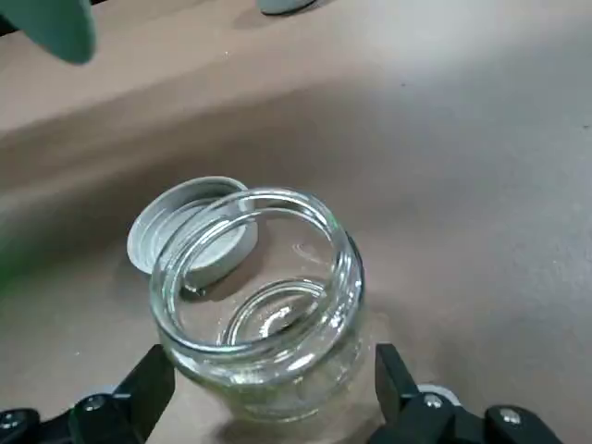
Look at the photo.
For alignment with the round grey metallic cap @ column 153, row 231, the direction of travel is left.
Projected onto the approach axis, the distance from the fingertips to the round grey metallic cap @ column 153, row 231 comes to 9.6 centimeters.
In image space, the end effector points at the round grey metallic cap @ column 153, row 231 after moving up.
